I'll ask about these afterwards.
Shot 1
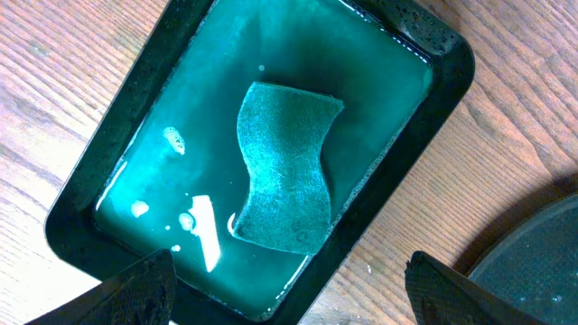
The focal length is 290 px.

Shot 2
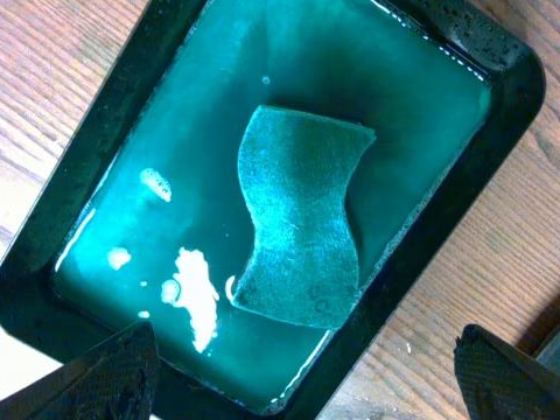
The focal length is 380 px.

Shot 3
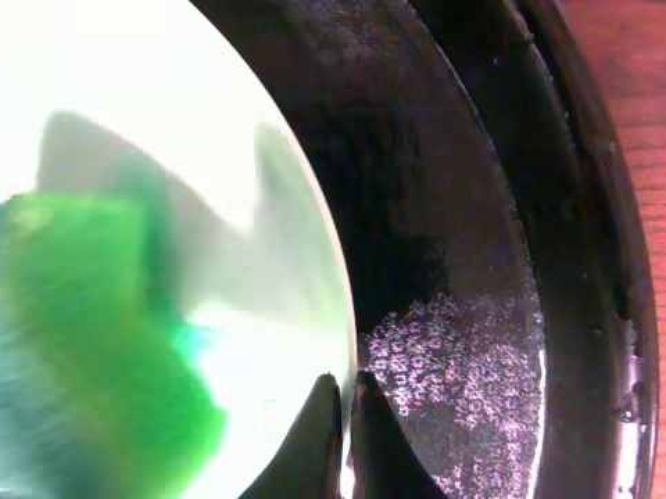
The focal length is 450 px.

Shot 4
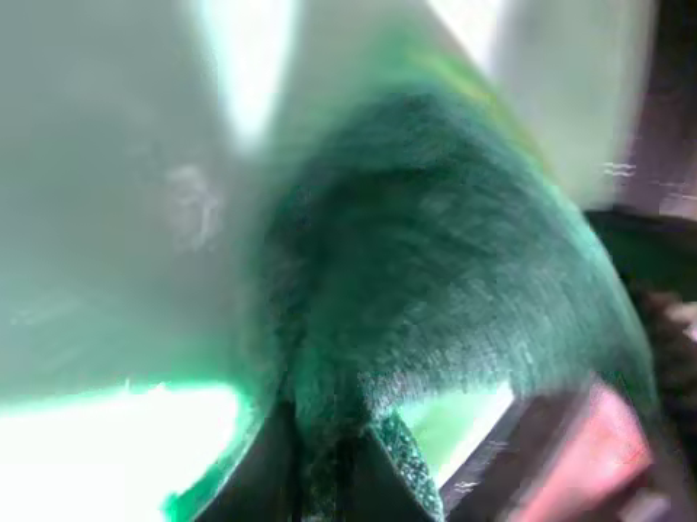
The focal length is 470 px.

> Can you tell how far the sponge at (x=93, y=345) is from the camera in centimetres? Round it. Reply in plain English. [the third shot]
Looking through the camera, the sponge at (x=93, y=345) is about 11 cm away.
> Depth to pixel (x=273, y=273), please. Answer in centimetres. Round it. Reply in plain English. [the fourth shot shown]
Pixel (x=273, y=273) has a depth from the camera of 10 cm.
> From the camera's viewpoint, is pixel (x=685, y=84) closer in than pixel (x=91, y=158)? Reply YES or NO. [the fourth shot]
NO
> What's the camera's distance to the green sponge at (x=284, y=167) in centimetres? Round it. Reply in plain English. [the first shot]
From where the picture was taken, the green sponge at (x=284, y=167) is about 21 cm away.
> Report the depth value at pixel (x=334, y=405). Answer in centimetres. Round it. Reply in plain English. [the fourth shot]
The estimated depth of pixel (x=334, y=405) from the camera is 8 cm.
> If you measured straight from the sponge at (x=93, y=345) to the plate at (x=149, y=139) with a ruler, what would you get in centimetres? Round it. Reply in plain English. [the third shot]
The segment joining the sponge at (x=93, y=345) and the plate at (x=149, y=139) has a length of 5 cm.
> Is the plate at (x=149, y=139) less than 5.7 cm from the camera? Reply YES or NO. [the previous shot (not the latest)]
NO
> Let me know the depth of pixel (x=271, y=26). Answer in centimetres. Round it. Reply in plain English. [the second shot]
Measured from the camera, pixel (x=271, y=26) is 22 cm away.
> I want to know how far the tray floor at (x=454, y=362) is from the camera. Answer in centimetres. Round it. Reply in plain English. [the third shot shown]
The estimated depth of the tray floor at (x=454, y=362) from the camera is 12 cm.
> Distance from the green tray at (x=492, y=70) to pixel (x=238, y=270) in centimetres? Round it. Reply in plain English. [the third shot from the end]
Pixel (x=238, y=270) and the green tray at (x=492, y=70) sit about 19 cm from each other.
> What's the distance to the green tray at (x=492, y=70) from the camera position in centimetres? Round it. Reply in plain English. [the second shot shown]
The green tray at (x=492, y=70) appears at a camera distance of 21 cm.
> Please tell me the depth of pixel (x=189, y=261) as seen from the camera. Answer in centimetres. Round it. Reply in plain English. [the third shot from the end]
The range from the camera to pixel (x=189, y=261) is 24 cm.
